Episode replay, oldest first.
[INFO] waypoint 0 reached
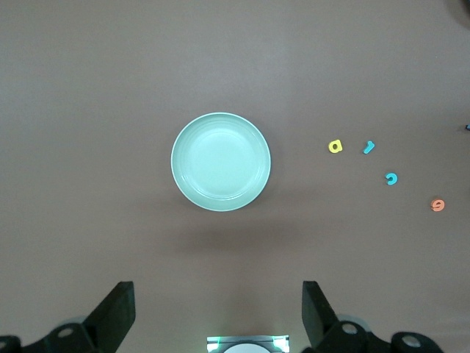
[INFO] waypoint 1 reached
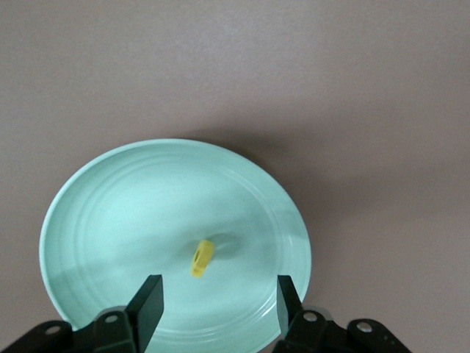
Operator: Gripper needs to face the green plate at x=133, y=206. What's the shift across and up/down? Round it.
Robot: 7 cm to the left and 4 cm up, then it's aligned.
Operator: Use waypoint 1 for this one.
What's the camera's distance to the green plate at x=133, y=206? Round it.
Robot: Roughly 22 cm.
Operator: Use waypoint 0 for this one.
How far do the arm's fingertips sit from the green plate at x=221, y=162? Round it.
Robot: Distance is 43 cm.
